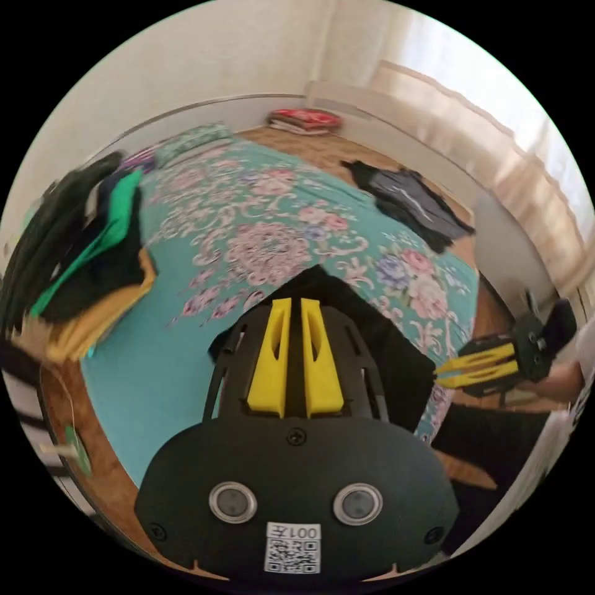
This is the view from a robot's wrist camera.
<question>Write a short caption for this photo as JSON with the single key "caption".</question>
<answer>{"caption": "Grippers with yellow fingers working among clothes on a flowered bedspread"}</answer>
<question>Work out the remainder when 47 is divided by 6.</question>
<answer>The remainder is 5.</answer>
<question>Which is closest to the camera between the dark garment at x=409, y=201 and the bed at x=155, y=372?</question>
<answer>The bed.</answer>
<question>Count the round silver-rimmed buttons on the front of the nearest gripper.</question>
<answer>Two buttons</answer>
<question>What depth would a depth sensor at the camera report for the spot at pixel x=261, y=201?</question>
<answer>Roughly 61.0 cm.</answer>
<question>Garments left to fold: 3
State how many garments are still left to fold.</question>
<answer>There are 3 garments left to fold.</answer>
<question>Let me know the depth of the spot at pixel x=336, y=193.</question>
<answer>Roughly 69.6 cm.</answer>
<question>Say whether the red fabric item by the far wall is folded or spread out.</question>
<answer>It is folded.</answer>
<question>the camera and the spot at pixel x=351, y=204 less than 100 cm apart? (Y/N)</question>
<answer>Y.</answer>
